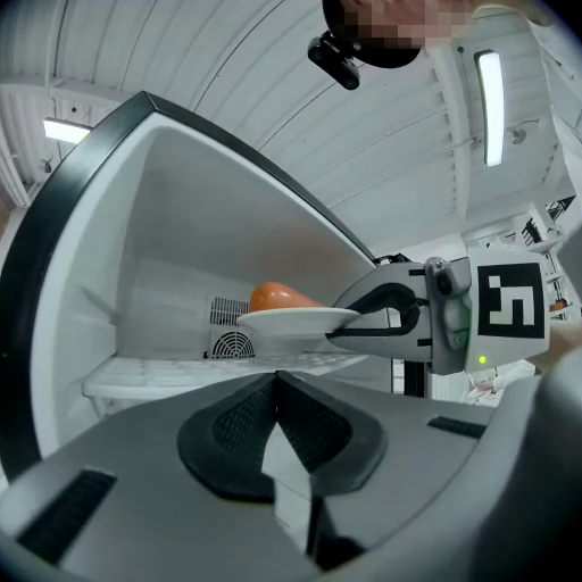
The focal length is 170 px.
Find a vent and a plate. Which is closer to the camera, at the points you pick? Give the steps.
Vent: pixel (232, 346), depth: about 28.0 cm
Plate: pixel (300, 322), depth: about 14.5 cm
Comparison: 14.5 < 28.0
Answer: plate
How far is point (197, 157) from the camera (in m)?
0.10
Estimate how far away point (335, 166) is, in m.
1.61
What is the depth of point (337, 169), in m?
1.66
